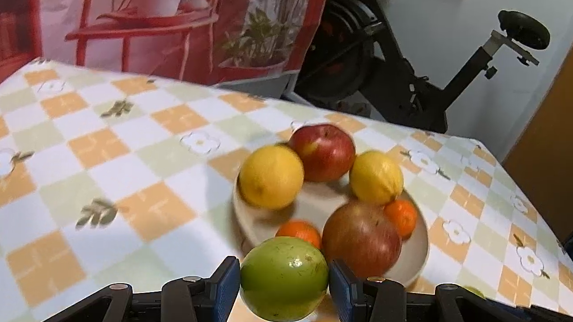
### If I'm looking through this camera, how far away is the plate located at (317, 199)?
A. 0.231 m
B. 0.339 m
B

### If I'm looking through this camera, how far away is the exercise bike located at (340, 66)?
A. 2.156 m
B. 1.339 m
B

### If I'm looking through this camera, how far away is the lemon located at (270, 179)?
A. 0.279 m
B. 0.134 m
A

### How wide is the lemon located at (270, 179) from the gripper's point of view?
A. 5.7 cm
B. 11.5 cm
A

